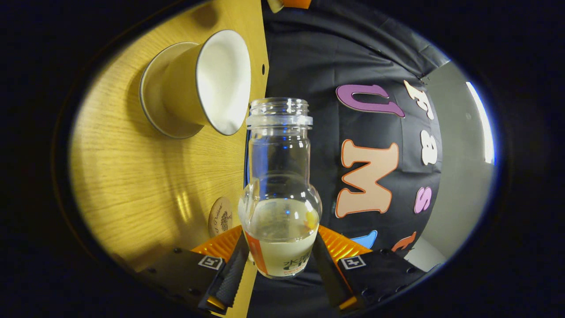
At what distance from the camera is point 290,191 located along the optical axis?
8.1 cm

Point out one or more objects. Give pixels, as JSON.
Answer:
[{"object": "water bottle", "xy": [280, 194]}]

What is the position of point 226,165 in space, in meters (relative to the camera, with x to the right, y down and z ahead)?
(-0.115, 0.006, 0.273)

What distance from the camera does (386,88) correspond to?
0.55m

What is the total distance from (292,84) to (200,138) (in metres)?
0.58

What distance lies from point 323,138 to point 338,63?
54.0cm

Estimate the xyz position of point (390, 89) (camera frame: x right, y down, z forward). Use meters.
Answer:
(0.642, -0.497, 0.544)

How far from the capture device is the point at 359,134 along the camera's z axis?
0.56 m

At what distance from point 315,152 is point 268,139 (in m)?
0.51

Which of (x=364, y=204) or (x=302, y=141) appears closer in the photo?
(x=302, y=141)

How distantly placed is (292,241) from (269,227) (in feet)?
0.06

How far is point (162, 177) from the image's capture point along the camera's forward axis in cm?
10.7

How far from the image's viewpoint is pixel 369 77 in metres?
0.55

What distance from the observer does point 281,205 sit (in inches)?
3.08

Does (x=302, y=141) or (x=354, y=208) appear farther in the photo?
(x=354, y=208)

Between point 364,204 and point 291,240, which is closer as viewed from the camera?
point 291,240

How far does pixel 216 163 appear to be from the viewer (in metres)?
0.23

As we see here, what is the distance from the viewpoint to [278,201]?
79 mm
